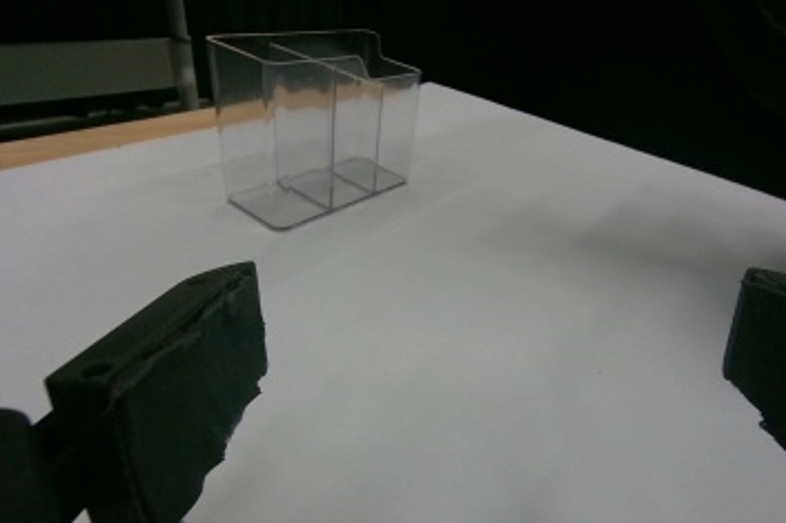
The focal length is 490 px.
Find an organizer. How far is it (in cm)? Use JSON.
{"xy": [312, 94], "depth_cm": 27.3}
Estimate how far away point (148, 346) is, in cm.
6.4
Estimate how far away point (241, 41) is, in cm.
28.5
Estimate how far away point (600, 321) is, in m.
0.276
